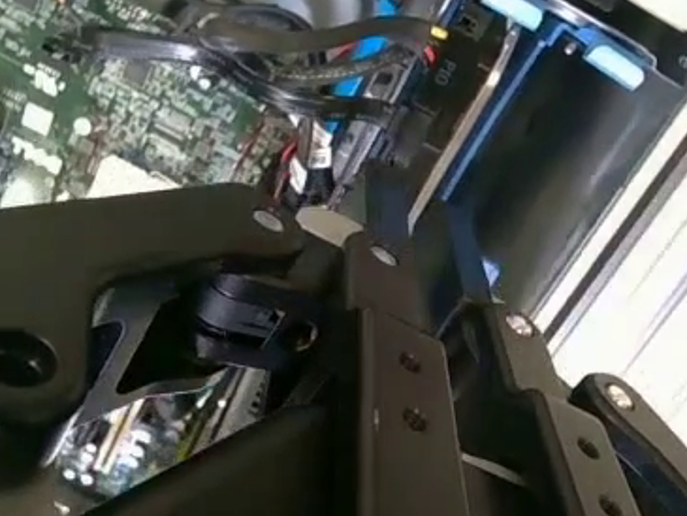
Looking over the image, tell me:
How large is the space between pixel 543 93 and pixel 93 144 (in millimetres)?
217

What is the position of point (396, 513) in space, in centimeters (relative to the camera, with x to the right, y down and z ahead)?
(0.5, 2.4, 7.0)

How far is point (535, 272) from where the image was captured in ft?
0.797

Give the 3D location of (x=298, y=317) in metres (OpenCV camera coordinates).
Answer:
(-0.006, 0.009, 0.109)

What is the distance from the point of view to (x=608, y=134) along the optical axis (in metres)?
0.243

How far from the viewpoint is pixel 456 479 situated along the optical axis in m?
0.078

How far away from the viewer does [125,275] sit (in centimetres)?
9.0

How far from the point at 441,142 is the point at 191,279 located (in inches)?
5.16

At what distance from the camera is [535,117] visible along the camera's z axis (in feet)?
1.101

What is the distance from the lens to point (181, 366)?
0.344 feet

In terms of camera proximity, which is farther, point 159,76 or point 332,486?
point 159,76

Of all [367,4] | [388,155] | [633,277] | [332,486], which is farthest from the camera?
[633,277]

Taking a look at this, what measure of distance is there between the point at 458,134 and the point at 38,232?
152 mm

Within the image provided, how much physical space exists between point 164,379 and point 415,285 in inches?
1.58

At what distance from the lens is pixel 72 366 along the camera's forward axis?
0.073 metres

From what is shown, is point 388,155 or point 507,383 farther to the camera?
point 388,155

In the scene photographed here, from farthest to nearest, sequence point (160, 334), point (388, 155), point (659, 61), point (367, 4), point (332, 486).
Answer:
point (367, 4)
point (388, 155)
point (659, 61)
point (160, 334)
point (332, 486)

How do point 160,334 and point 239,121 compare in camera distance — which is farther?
point 239,121

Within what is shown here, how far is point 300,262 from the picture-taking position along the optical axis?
115mm

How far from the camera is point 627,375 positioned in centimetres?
39.9

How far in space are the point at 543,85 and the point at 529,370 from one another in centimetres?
24.9

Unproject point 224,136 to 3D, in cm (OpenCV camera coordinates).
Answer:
(-5.7, -5.9, 36.3)
